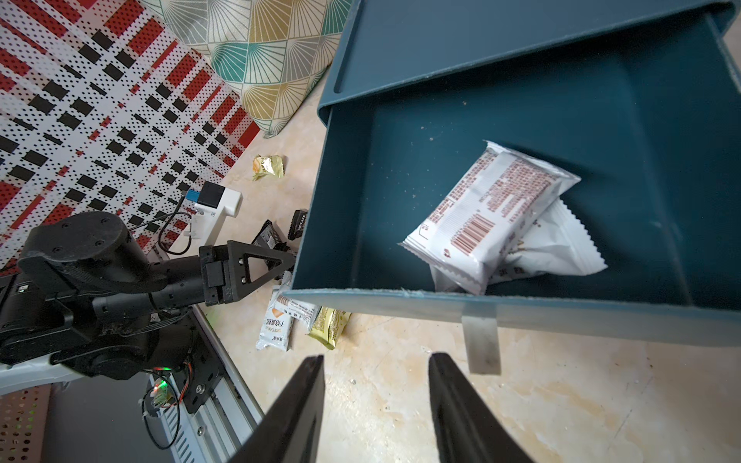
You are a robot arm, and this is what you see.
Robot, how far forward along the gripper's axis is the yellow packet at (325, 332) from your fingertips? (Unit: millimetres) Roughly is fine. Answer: Roughly 174 mm ahead of the tips.
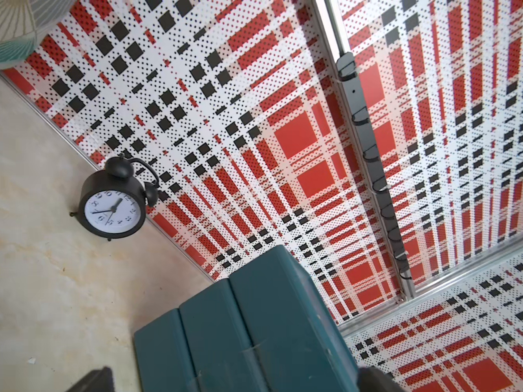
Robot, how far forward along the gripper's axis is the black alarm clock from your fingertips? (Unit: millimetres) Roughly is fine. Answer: Roughly 277 mm ahead of the tips.
